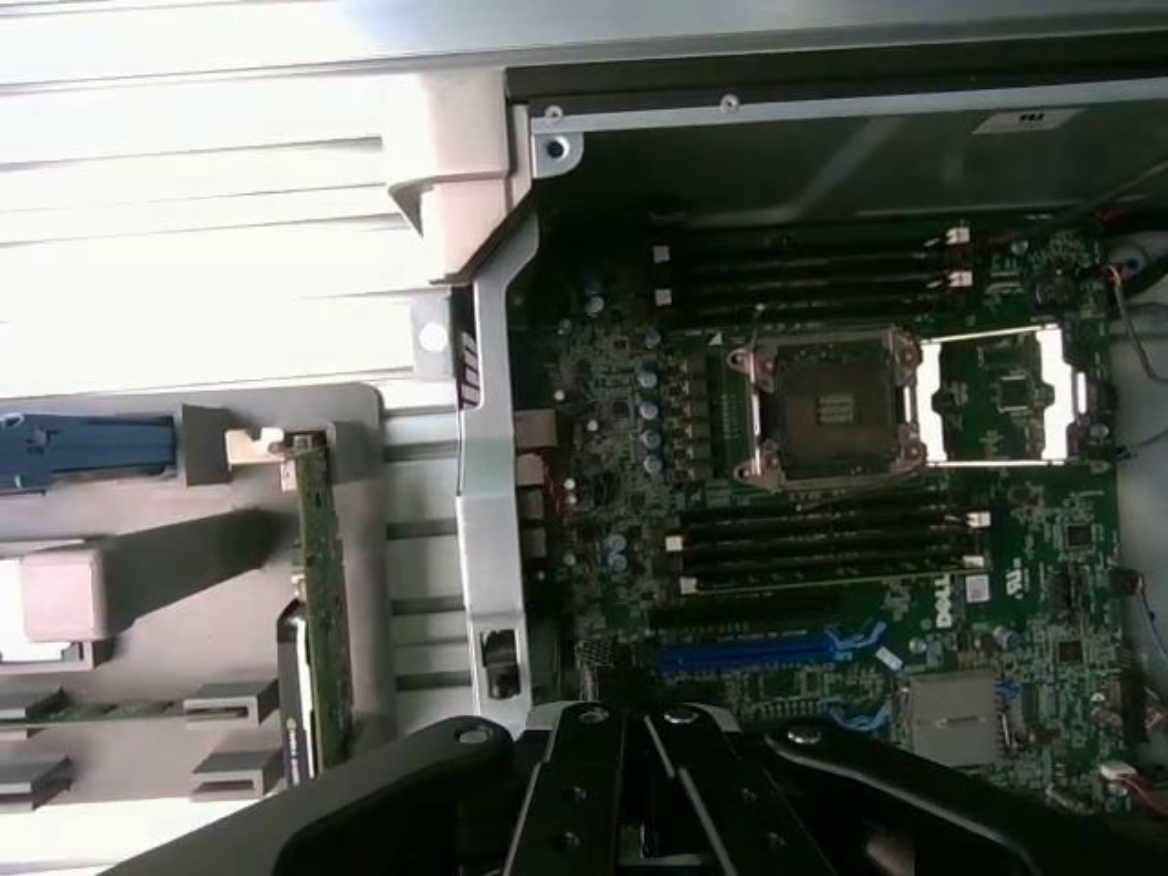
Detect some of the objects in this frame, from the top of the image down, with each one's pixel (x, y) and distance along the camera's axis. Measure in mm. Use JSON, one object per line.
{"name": "green computer motherboard", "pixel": [860, 477], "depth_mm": 355}
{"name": "green circuit board card", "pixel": [320, 541], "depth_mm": 306}

